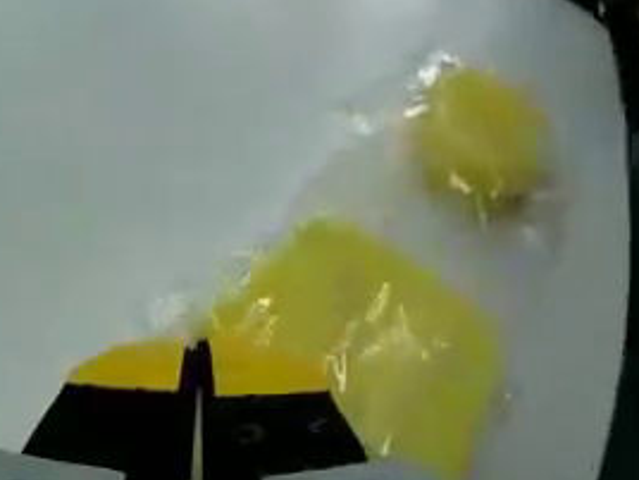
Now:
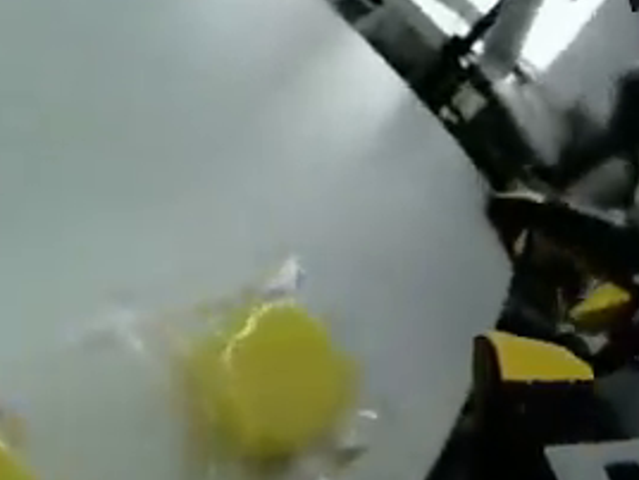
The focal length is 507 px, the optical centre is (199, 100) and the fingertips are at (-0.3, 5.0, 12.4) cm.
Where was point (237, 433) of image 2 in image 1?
[484, 176]
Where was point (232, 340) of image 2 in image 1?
[439, 101]
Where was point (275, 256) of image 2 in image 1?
[421, 57]
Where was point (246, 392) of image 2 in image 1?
[474, 130]
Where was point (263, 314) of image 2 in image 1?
[449, 79]
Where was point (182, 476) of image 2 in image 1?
[461, 233]
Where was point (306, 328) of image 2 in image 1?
[484, 76]
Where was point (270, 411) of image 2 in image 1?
[502, 144]
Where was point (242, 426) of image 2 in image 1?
[485, 167]
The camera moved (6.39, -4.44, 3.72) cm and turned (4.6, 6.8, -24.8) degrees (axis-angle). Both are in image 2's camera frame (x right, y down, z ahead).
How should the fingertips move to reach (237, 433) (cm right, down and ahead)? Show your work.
Match in image 1: (484, 176)
Lens distortion: too large to triangulate
Estimated depth ≈ 17.8 cm
Right of the camera ≈ 1.6 cm
Down from the camera ≈ 13.8 cm
Offset = (right, down, depth) − fingertips = (1.6, 13.8, 17.8) − (-0.3, 5.0, 12.4) = (1.9, 8.8, 5.4) cm
Is that point where the fingertips would close? no
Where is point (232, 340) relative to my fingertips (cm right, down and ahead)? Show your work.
Match in image 1: (439, 101)
Lens distortion: too large to triangulate
Estimated depth ≈ 20.5 cm
Right of the camera ≈ 1.4 cm
Down from the camera ≈ 10.5 cm
Offset = (right, down, depth) − fingertips = (1.4, 10.5, 20.5) − (-0.3, 5.0, 12.4) = (1.7, 5.5, 8.1) cm
Is that point where the fingertips would close? no
